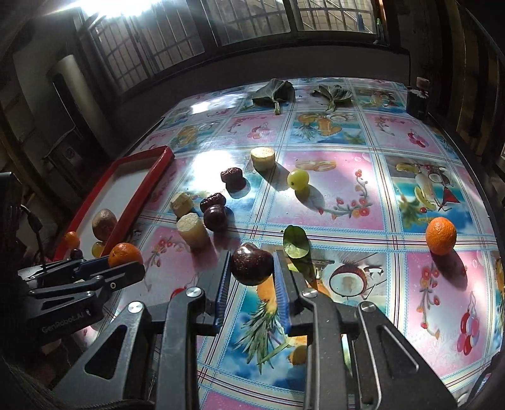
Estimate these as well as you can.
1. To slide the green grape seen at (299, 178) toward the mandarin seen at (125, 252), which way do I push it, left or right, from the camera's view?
Left.
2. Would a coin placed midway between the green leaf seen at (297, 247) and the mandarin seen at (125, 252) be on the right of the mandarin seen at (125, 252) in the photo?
Yes.
